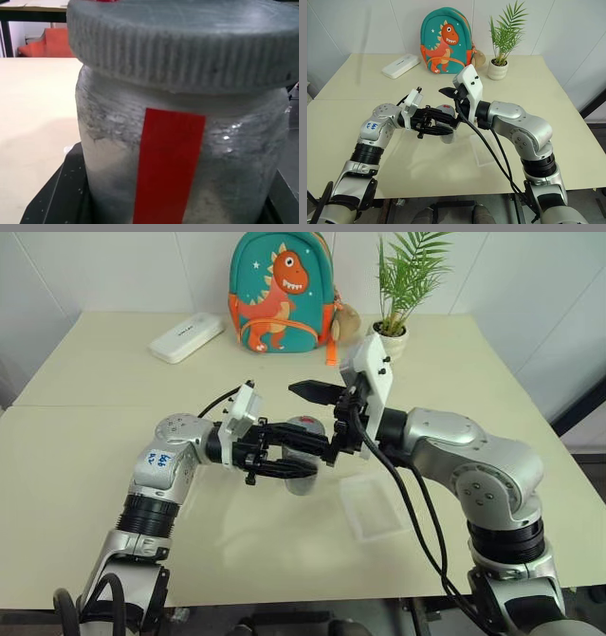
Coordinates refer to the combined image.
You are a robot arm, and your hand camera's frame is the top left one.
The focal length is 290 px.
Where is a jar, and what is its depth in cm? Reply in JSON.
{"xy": [184, 193], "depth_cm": 5.6}
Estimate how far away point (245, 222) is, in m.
0.062
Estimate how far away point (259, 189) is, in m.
0.059
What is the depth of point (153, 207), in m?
0.058
